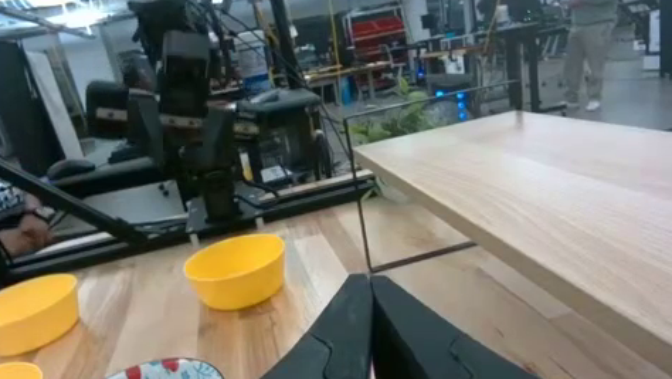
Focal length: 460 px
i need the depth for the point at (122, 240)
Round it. Looks like 0.71 m.
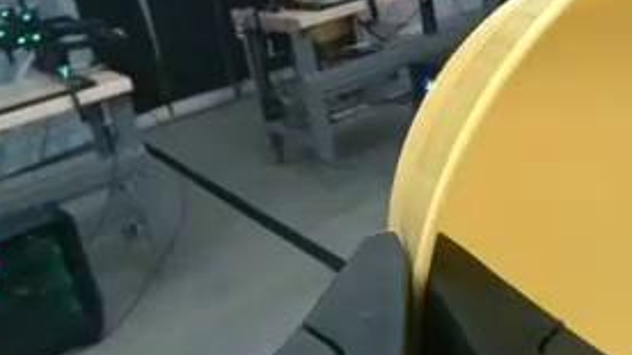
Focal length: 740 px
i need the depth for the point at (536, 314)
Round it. Looks like 0.08 m.
